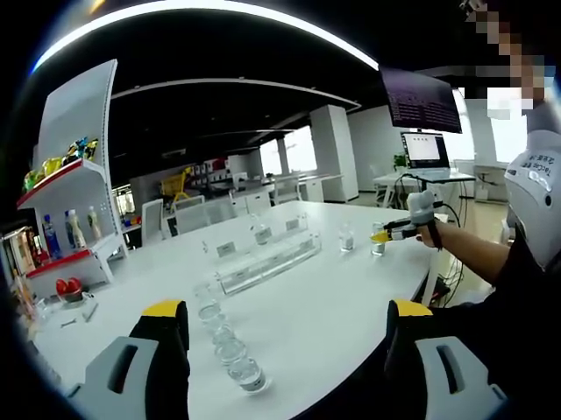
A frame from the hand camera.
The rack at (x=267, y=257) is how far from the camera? 0.49 meters
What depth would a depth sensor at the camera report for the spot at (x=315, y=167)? 5.23 meters
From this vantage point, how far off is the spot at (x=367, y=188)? 5.22 meters
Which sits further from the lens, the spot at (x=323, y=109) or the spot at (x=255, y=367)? the spot at (x=323, y=109)
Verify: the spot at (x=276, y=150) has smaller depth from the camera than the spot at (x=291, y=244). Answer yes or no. no
